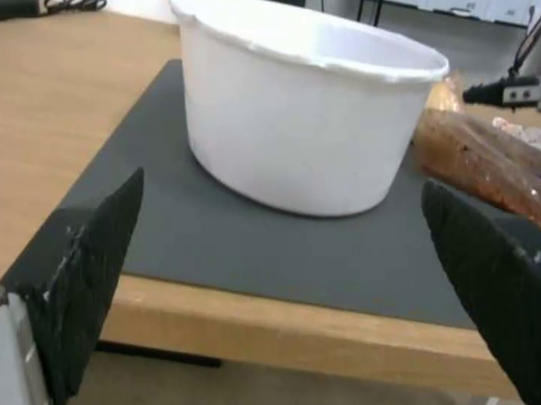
greater camera distance (point (196, 115), point (31, 397)): Point (196, 115).
lens-to-point (94, 21) distance: 25.2 inches.
camera-nearest of point (46, 373) and point (520, 169): Point (46, 373).
